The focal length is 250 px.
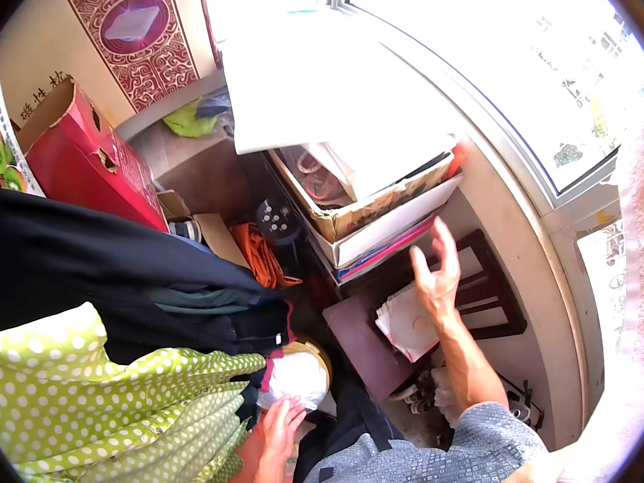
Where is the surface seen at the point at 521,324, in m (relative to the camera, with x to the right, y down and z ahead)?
(0.609, 0.251, 0.540)

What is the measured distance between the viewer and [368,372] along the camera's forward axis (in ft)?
2.787

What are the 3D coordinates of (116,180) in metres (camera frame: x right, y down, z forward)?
(-0.303, -0.091, 0.264)

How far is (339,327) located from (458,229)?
20.81 inches

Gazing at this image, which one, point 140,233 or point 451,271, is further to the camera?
point 451,271

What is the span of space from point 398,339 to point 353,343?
6.65 inches

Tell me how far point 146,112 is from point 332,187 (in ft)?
1.821

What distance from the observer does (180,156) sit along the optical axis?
1.819 ft

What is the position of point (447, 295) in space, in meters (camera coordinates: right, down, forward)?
(0.215, 0.092, 0.376)

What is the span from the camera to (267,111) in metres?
0.348

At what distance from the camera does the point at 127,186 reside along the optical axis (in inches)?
11.92

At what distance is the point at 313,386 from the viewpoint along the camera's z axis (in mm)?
779

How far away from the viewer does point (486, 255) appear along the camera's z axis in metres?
0.587

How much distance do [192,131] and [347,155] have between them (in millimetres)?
462

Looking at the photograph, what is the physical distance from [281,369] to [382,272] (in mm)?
644

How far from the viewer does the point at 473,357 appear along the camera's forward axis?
340mm

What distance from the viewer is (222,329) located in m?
0.392

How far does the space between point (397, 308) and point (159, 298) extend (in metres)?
0.793

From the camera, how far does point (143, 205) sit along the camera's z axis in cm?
36.2
